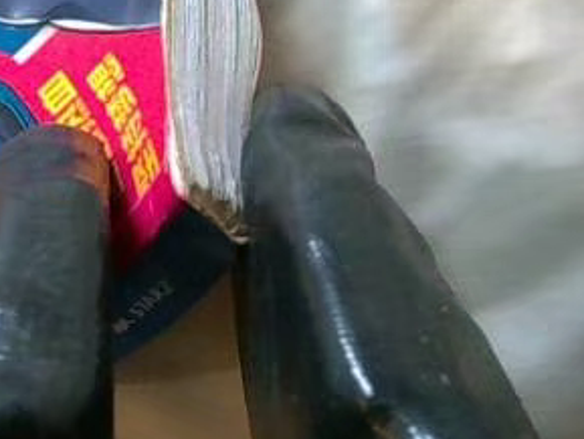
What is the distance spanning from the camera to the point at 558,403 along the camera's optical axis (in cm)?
10.4

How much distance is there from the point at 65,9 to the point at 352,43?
4.1 centimetres

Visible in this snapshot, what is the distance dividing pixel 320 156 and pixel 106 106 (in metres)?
0.035

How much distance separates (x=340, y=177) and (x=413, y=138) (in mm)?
15

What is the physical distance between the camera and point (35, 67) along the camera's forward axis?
0.369ft

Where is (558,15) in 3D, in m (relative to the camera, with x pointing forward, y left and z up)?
(0.101, -0.031, 0.024)

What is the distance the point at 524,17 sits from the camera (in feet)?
0.337

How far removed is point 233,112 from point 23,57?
35mm

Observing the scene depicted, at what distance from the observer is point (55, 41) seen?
0.112 meters

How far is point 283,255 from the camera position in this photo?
82 millimetres

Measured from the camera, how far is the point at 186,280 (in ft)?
0.330

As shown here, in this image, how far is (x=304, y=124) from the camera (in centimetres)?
10.4

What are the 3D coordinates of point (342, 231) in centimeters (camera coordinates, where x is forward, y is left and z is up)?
(8.5, -0.5, -0.1)

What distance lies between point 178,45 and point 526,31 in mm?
43

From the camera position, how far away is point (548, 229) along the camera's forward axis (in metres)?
0.102

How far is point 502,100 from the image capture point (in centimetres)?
10.3

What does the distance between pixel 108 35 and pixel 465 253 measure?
59 mm

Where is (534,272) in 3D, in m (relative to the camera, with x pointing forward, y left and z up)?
(0.102, -0.028, -0.006)
